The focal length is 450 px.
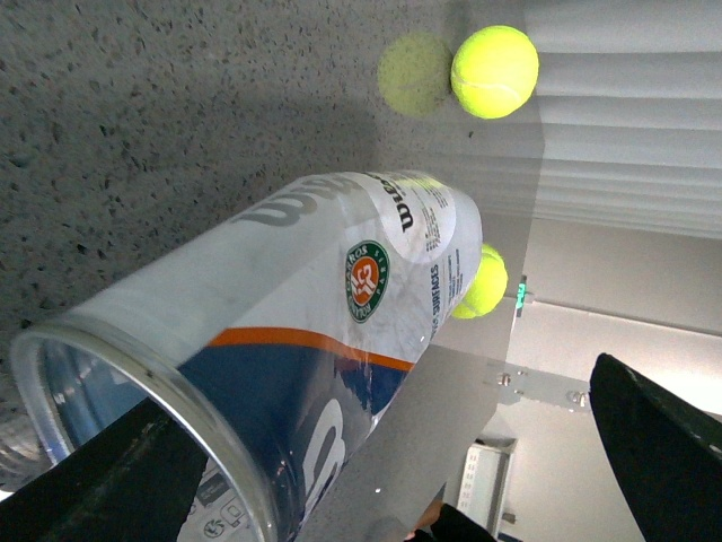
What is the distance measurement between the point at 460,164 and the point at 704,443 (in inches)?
15.79

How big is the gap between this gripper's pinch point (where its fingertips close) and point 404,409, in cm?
33.4

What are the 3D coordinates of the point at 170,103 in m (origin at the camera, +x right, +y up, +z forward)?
(-0.056, 0.052, 0.132)

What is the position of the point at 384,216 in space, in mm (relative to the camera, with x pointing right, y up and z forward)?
(8, 21, 151)

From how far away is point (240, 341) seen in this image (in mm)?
90

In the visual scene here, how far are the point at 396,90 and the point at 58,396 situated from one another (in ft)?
0.803

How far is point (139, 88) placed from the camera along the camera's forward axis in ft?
0.400

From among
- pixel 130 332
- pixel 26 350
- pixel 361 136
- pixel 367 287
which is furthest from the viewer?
pixel 361 136

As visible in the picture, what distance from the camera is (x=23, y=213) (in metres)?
0.102

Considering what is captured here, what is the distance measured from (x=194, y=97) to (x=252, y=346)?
3.54 inches

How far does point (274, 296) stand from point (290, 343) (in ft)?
0.037

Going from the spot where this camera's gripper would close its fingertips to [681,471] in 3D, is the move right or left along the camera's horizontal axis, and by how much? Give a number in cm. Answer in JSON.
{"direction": "right", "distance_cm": 4.6}

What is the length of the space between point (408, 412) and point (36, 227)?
15.02 inches

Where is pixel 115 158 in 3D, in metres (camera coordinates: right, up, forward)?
(-0.065, 0.032, 0.119)

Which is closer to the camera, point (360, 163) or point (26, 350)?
point (26, 350)

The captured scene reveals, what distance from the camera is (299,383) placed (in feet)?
0.326

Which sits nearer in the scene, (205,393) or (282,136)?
(205,393)

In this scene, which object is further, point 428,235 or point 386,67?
point 386,67

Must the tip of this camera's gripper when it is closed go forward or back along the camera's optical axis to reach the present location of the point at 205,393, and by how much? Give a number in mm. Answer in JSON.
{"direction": "back", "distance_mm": 21}

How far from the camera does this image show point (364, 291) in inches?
5.50

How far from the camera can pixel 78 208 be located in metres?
0.113

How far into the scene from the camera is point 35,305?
10.7 cm

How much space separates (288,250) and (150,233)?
49 millimetres

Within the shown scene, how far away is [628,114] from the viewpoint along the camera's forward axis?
796 millimetres

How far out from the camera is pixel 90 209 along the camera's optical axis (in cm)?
11.6

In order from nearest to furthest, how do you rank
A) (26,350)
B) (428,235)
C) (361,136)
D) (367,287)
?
1. (26,350)
2. (367,287)
3. (428,235)
4. (361,136)

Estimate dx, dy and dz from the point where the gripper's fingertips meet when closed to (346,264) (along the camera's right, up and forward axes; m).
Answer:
(-0.013, 0.025, 0.028)
